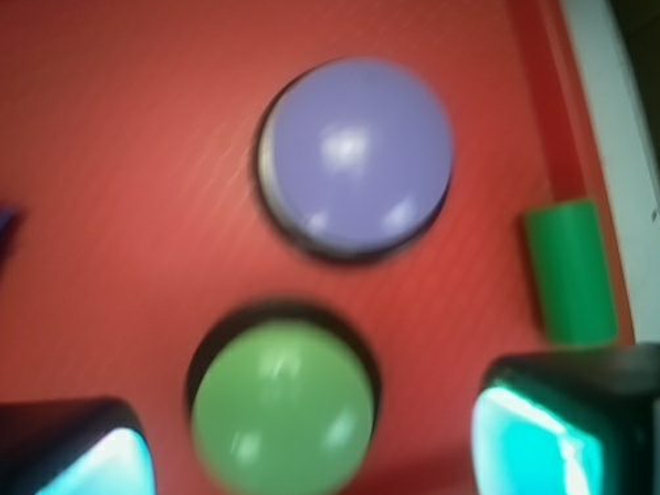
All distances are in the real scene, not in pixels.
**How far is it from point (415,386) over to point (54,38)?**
234 mm

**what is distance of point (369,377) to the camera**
Depth: 180 mm.

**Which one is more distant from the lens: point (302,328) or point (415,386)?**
Farther: point (415,386)

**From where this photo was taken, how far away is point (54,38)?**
It's 191 mm away.

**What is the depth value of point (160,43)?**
195 mm, roughly.

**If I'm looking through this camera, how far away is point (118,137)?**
It's roughly 192 mm from the lens.

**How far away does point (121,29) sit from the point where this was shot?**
It's roughly 194 mm from the lens.

